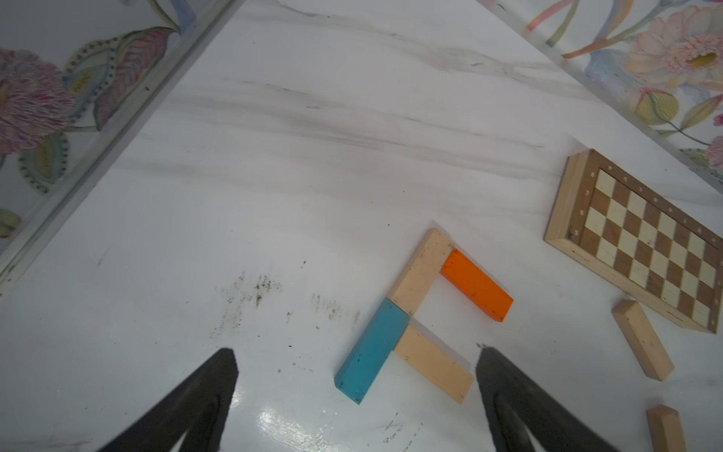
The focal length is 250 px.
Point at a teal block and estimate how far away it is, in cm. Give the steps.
Location: (382, 333)
Edge pixels: (357, 341), (385, 359)
Size in the image = √((385 − 357)² + (359 − 341)²) = 33 px
Actual size ≈ 3.2 cm
Distance from the camera = focal length × actual size ÷ size in the image = 250 × 3.2 ÷ 33 = 24.2 cm
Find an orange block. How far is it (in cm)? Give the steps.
Location: (463, 274)
Edge pixels: (447, 259), (507, 313)
Size in the image = √((507 − 447)² + (313 − 259)²) = 81 px
Actual size ≈ 8.8 cm
Distance from the camera = focal length × actual size ÷ size in the image = 250 × 8.8 ÷ 81 = 27.2 cm
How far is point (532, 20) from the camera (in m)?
0.367
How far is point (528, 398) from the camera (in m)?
0.070
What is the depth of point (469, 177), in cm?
30.8
